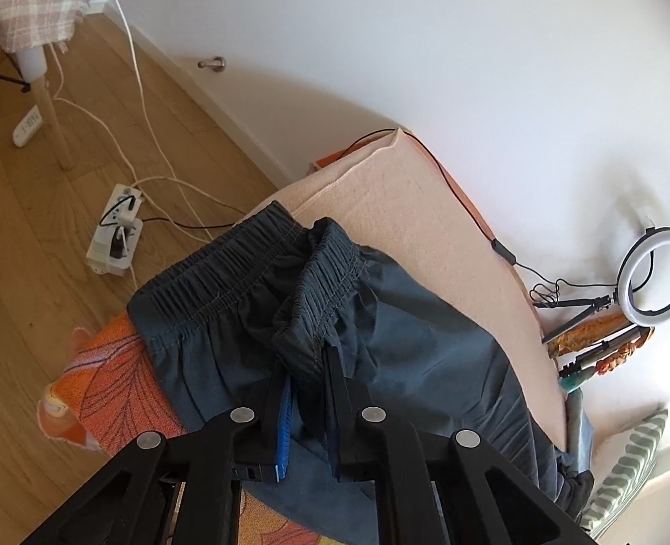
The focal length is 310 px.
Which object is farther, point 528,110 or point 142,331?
point 528,110

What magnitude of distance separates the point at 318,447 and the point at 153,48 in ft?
3.591

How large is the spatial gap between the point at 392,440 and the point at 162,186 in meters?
0.630

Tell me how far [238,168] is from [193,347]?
677 millimetres

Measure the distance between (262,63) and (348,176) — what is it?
55.4 centimetres

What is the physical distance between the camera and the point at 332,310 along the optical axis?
13.8 cm

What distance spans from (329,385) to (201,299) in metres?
0.068

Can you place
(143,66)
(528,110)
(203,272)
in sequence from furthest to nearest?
(143,66) → (528,110) → (203,272)

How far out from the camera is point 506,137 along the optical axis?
50.7 cm

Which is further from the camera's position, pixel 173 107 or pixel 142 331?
pixel 173 107

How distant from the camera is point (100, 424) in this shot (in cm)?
8.0

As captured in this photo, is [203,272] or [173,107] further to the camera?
[173,107]

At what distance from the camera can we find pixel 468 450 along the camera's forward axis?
6.1 centimetres

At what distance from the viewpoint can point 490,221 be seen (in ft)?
1.998

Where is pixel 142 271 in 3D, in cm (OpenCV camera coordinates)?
(-32.3, -0.3, 44.3)

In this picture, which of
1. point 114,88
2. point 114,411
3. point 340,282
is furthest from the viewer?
point 114,88

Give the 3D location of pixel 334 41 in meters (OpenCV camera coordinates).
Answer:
(0.010, -0.496, 0.522)

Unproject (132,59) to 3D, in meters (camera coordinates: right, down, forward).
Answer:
(-0.591, -0.654, 0.600)

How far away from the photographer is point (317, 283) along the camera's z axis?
135 mm

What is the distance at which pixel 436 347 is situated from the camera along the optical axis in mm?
185

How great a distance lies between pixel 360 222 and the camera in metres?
0.250

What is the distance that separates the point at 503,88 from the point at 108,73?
0.969 meters

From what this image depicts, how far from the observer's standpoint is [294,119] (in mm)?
656
